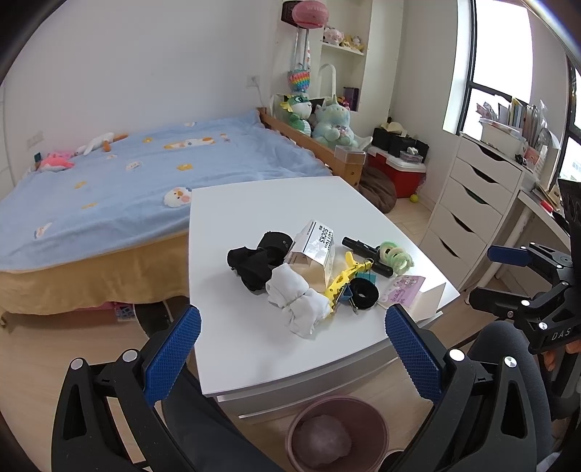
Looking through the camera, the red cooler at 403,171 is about 1.400 metres away.
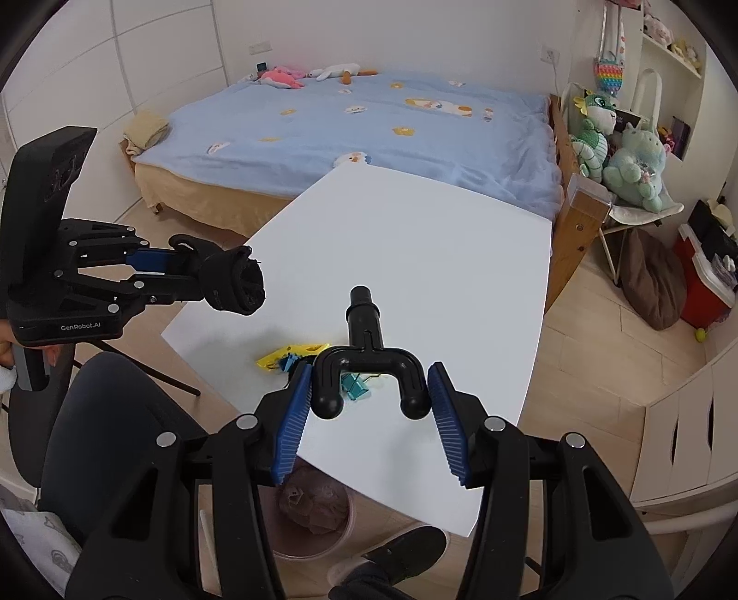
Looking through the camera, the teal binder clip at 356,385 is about 0.206 metres away.
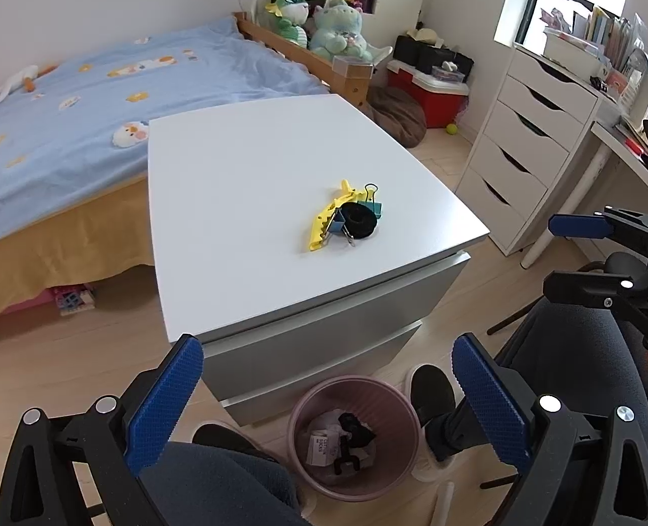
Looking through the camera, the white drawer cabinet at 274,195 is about 0.314 metres away.
